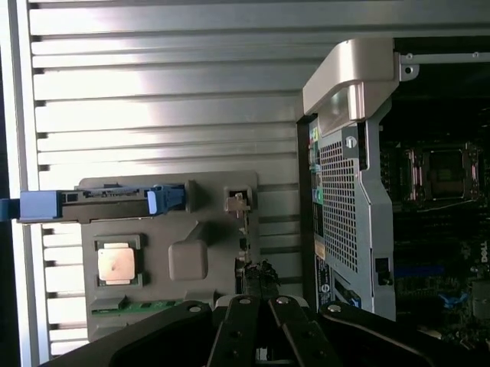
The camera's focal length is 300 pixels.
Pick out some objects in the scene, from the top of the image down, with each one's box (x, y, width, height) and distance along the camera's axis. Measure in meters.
- gray plastic part: [318, 101, 78, 219]; 0.235 m
- gray plastic part: [80, 171, 180, 170]; 0.374 m
- gray plastic part: [185, 180, 13, 33]; 0.344 m
- gray plastic part: [224, 185, 30, 27]; 0.337 m
- gray plastic part: [168, 222, 40, 59]; 0.234 m
- gray plastic part: [93, 234, 52, 57]; 0.357 m
- CPU processor chip: [97, 243, 39, 42]; 0.353 m
- gray plastic part: [184, 290, 34, 18]; 0.358 m
- gray plastic part: [90, 295, 36, 16]; 0.347 m
- green RAM module: [92, 300, 90, 16]; 0.351 m
- gray plastic part: [90, 326, 34, 15]; 0.353 m

